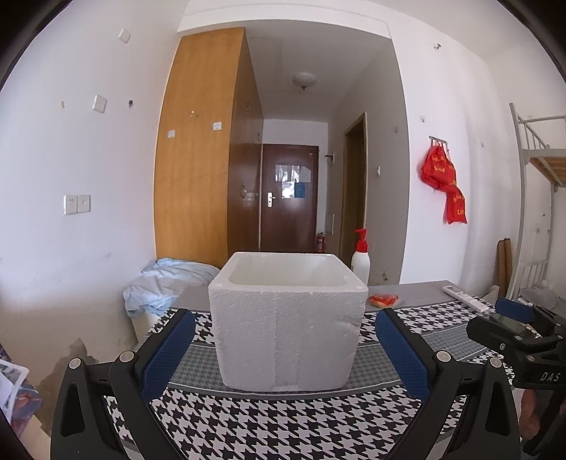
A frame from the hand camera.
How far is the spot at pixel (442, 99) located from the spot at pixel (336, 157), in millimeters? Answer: ~2038 mm.
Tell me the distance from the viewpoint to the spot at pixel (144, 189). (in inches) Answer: ~48.8 in.
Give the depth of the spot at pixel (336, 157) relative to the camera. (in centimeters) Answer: ~312.1 cm.
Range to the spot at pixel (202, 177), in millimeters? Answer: ~1369 mm.
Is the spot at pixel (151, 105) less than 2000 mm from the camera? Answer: Yes.
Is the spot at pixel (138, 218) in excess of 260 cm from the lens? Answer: No.
